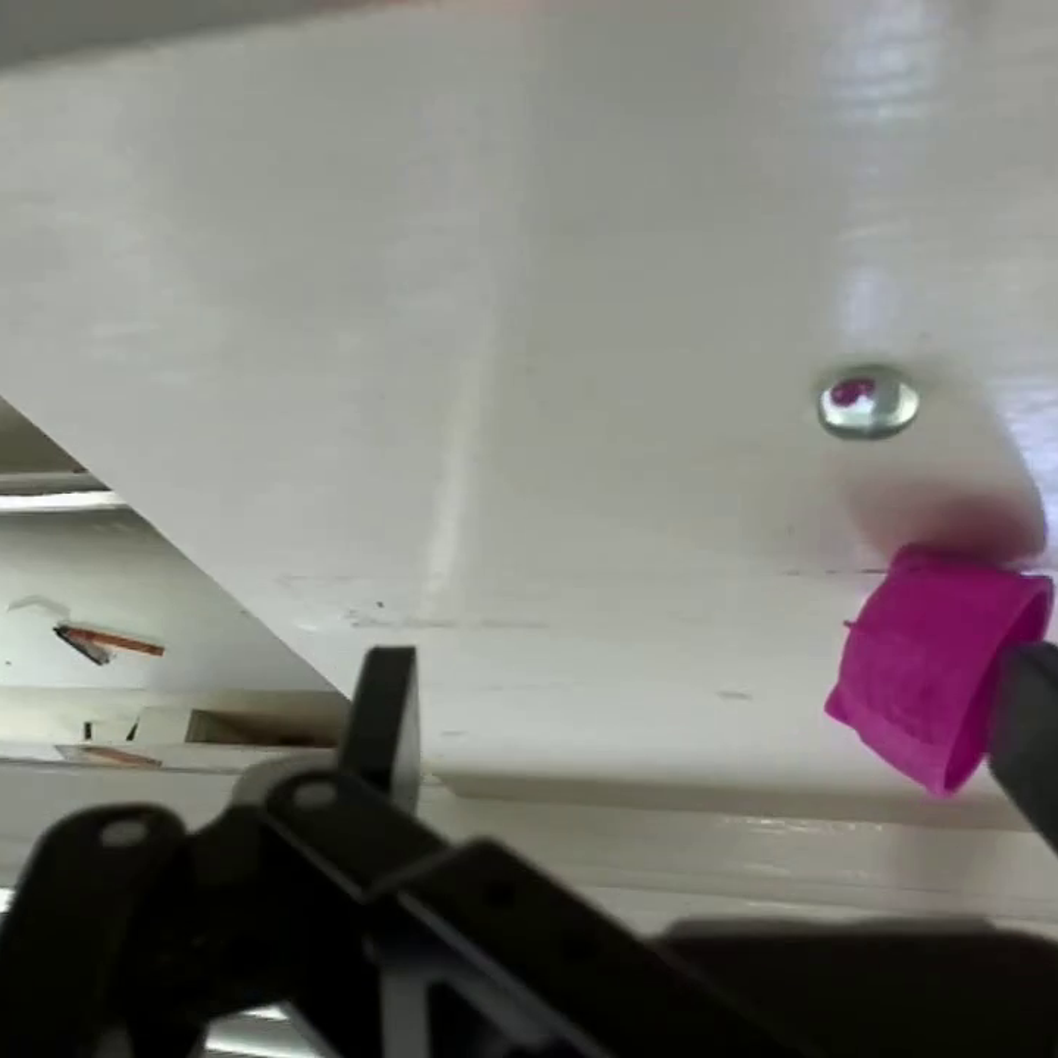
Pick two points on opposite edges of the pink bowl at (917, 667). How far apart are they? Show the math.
True size ≈ 5.3 cm
Opposite edges: (882, 759), (981, 560)
Size in the image = √((981 - 882)² + (759 - 560)²) = 222 px
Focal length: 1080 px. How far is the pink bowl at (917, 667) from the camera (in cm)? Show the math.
Distance from the camera = focal length × true size / size in the image = 1080 × 5.3 / 222 = 25.8 cm
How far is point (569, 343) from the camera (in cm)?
20.9
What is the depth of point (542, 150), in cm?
16.5
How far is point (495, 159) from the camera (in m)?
0.168
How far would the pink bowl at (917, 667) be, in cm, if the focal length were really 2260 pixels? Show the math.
Distance from the camera = focal length × true size / size in the image = 2260 × 5.3 / 222 = 54.0 cm
